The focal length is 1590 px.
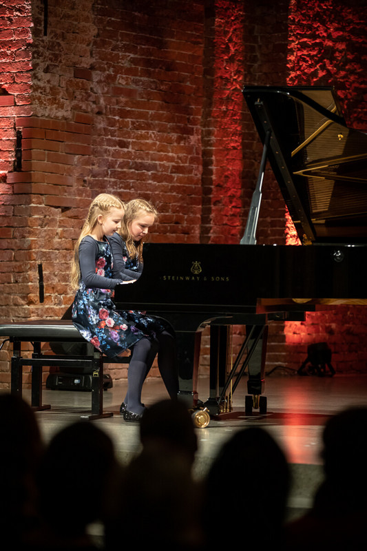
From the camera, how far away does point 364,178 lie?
28.9 feet

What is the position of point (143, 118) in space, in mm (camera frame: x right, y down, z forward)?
(-337, -1323, 13398)

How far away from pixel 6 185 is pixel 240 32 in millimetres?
3060

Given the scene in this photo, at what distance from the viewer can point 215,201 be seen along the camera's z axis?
1415 cm

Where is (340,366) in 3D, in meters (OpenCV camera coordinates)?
(1.44, 0.84, 14.54)

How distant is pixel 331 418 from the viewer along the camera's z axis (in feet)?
10.1

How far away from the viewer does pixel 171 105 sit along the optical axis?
13.7 m

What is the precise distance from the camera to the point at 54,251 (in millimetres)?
12479

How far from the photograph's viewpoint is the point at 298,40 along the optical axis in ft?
46.5

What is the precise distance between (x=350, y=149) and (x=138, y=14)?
5.04 metres

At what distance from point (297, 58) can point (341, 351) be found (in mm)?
2714

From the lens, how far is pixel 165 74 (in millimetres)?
13576

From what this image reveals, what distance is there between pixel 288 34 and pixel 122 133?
6.59ft

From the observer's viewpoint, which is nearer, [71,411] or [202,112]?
[71,411]

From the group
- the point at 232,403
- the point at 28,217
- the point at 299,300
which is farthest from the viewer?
the point at 28,217

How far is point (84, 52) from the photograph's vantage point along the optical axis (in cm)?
1265

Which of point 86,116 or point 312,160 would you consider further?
point 86,116

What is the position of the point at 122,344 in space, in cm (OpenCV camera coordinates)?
(-33, 37, 850)

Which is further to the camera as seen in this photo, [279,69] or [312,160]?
[279,69]

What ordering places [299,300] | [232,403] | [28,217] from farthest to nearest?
[28,217], [232,403], [299,300]

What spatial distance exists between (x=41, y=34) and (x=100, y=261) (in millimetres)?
3636

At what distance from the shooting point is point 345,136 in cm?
848

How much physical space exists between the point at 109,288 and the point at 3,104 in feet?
13.0
